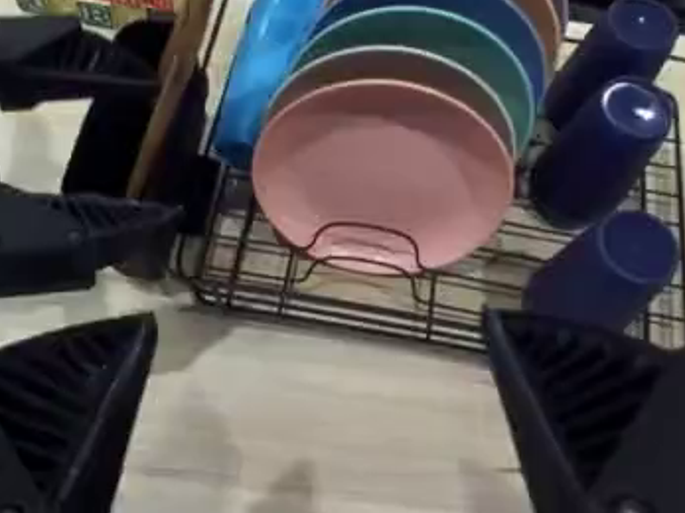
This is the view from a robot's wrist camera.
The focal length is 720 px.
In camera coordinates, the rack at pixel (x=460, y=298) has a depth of 559 millimetres.
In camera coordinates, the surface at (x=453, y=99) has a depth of 433 millimetres.
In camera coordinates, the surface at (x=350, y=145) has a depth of 487 millimetres.
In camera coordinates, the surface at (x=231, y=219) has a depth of 569 millimetres.
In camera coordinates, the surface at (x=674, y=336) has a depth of 561 millimetres.
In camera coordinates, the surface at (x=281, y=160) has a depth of 499 millimetres.
